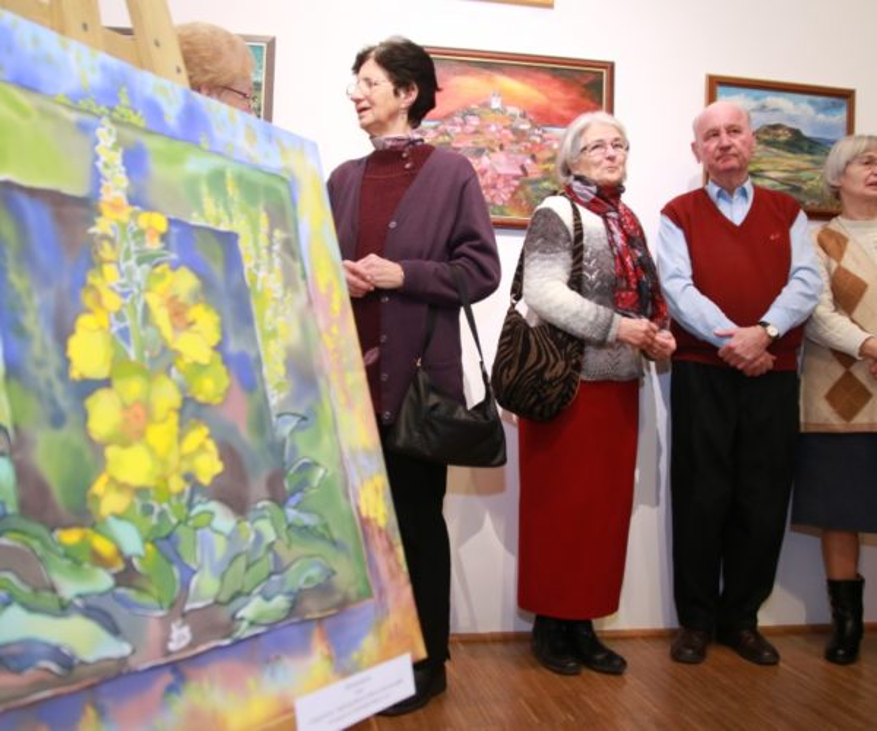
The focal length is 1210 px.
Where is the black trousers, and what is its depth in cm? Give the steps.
Location: (730, 490)
Edge pixels: (721, 627), (735, 370)
Apparent span = √((735 - 721)² + (627 - 370)²) = 257 px
Real span ≈ 79.0 cm
Depth = focal length · real span / apparent span = 1210 · 79.0 / 257 = 371.9 cm
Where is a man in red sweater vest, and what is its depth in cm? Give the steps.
Location: (733, 386)
Edge pixels: (728, 645), (737, 105)
Apparent span = √((737 - 728)² + (645 - 105)²) = 540 px
Real span ≈ 165.6 cm
Depth = focal length · real span / apparent span = 1210 · 165.6 / 540 = 371.1 cm
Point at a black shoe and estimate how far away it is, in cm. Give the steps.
Location: (845, 620)
Edge pixels: (842, 664), (849, 579)
Apparent span = √((849 - 842)² + (664 - 579)²) = 85 px
Real span ≈ 26.5 cm
Depth = focal length · real span / apparent span = 1210 · 26.5 / 85 = 377.2 cm
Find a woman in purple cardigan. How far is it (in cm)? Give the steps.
Location: (399, 290)
Edge pixels: (399, 38), (428, 699)
Apparent span = √((428 - 399)² + (699 - 38)²) = 662 px
Real span ≈ 175.1 cm
Depth = focal length · real span / apparent span = 1210 · 175.1 / 662 = 320.0 cm
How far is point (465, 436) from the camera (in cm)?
305.1
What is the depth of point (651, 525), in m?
3.988
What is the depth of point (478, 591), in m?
3.893
